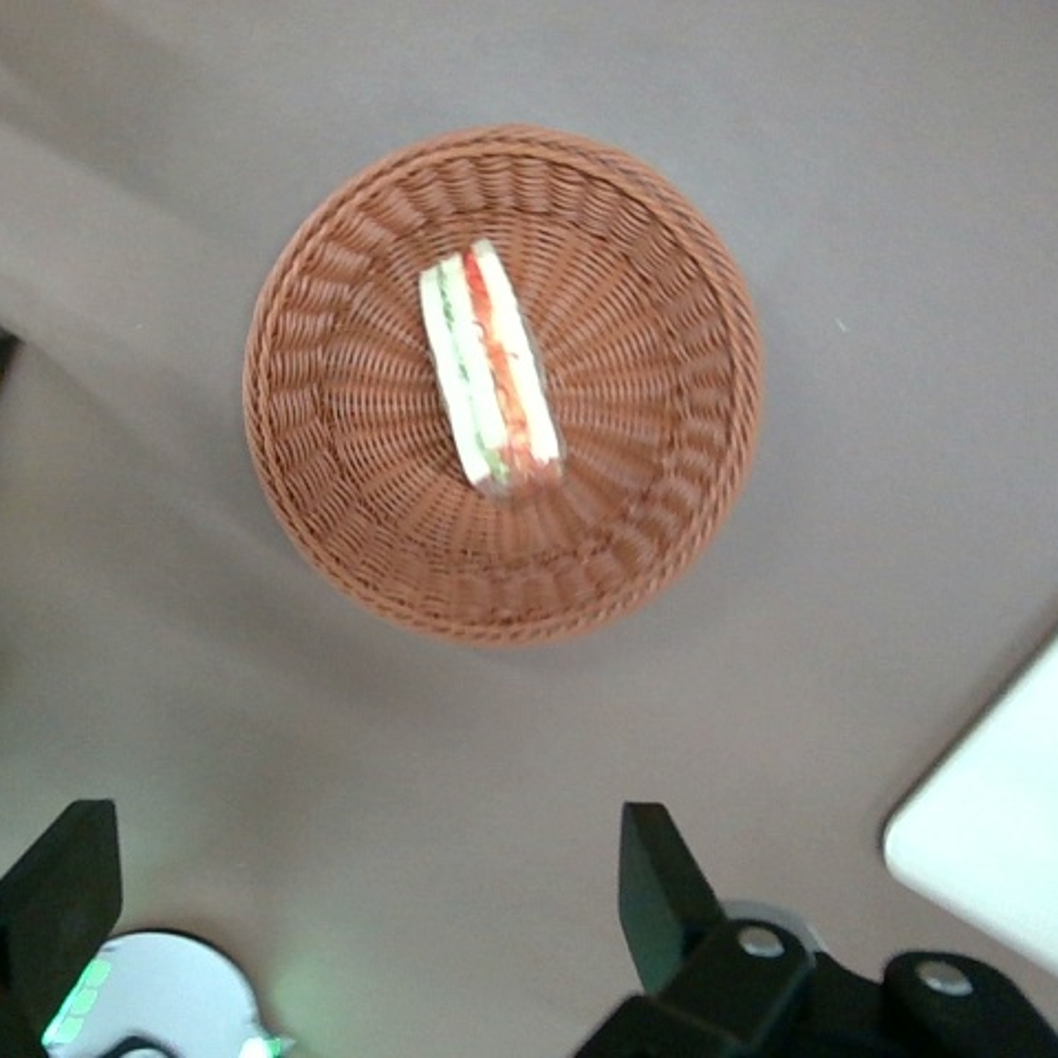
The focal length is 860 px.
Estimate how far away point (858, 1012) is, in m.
0.098
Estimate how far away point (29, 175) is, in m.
0.520
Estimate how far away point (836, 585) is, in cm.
56.2
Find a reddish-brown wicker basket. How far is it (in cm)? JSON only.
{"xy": [633, 296], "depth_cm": 50.6}
